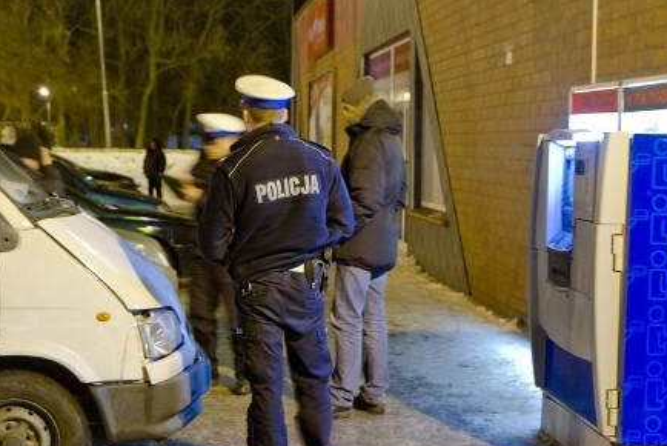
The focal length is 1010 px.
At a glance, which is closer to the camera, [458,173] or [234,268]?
[234,268]

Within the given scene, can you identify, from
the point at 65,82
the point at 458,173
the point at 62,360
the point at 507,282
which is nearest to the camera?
the point at 62,360

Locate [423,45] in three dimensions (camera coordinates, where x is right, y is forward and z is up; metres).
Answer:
(1.08, 12.26, 2.13)

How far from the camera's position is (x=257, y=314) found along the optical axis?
14.9 feet

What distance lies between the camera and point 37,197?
4850 mm

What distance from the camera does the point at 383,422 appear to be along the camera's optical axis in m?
6.07

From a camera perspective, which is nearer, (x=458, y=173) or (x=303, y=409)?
(x=303, y=409)

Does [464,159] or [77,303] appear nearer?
[77,303]

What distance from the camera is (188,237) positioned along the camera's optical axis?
10.4 metres

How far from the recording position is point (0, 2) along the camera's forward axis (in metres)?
32.8

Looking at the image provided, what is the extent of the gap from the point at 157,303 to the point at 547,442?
238 cm

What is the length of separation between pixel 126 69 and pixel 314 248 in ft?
110

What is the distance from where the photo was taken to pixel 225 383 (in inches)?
275

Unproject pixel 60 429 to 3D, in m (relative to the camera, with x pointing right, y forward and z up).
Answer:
(-1.23, 4.48, -0.93)

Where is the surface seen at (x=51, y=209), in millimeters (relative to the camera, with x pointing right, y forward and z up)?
(-1341, 4751, 63)

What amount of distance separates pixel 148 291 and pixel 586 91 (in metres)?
4.12

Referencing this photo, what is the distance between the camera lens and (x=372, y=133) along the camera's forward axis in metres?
5.96

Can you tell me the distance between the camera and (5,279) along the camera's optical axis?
4367 millimetres

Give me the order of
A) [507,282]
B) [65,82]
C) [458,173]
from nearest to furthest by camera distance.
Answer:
[507,282]
[458,173]
[65,82]

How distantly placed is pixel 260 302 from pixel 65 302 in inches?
34.1

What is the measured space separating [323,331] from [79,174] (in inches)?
362

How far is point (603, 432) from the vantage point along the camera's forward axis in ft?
15.9

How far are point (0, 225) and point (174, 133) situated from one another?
1396 inches
